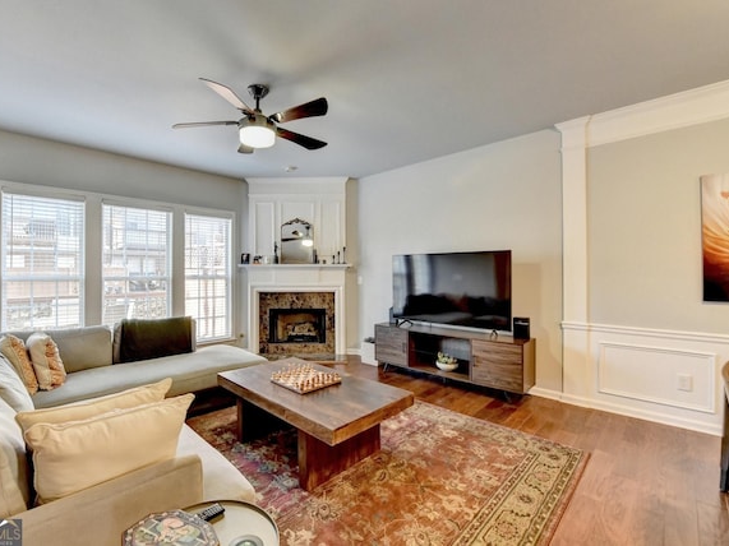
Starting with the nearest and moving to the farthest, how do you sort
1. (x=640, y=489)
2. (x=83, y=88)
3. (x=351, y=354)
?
(x=640, y=489)
(x=83, y=88)
(x=351, y=354)

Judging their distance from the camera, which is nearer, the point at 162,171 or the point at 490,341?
the point at 490,341

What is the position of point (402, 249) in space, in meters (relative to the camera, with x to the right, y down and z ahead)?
(0.51, -0.32, 4.72)

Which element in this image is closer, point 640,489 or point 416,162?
point 640,489

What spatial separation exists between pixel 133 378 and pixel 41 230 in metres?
2.17

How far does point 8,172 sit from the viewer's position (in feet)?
10.7

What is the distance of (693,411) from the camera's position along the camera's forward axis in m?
2.88

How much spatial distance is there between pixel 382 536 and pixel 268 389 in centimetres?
109

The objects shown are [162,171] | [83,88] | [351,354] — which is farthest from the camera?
[351,354]

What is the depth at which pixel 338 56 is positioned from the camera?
2237 mm

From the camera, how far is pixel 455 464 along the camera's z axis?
2.29m

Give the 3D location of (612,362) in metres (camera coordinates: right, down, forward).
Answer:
(2.24, 0.82, 3.23)

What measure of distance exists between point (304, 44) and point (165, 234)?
3.36m

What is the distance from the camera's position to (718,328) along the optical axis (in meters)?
2.80

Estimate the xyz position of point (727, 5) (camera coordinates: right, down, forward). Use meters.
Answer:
(1.91, -1.42, 1.91)

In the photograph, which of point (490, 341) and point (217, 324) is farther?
point (217, 324)

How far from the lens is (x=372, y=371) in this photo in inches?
172

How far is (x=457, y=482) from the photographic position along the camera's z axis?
2.10m

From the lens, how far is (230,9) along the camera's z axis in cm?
181

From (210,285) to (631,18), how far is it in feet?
16.4

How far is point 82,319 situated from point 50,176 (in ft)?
5.19

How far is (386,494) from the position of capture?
1975 millimetres

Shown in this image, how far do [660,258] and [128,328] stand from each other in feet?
15.9
